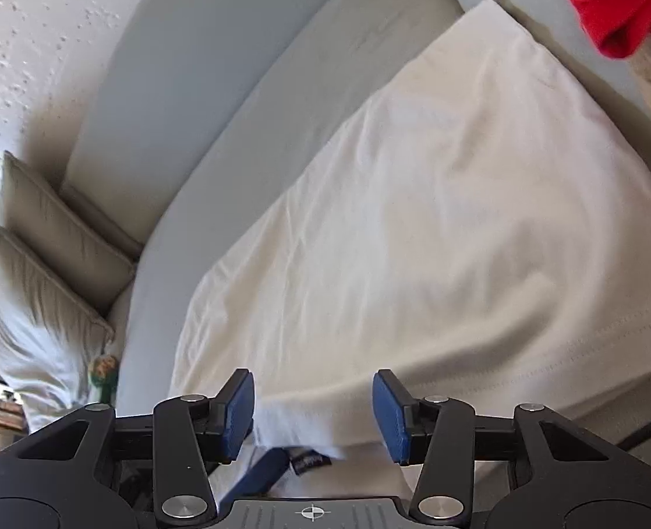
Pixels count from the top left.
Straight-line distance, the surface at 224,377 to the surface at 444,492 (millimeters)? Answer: 299 mm.
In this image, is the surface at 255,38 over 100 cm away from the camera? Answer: No.
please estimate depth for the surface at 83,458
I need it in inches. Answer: 2.5 in.
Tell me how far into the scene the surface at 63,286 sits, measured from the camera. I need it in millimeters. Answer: 894 mm.
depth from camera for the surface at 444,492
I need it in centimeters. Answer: 6.0 cm.
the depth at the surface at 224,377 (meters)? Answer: 0.336 m.
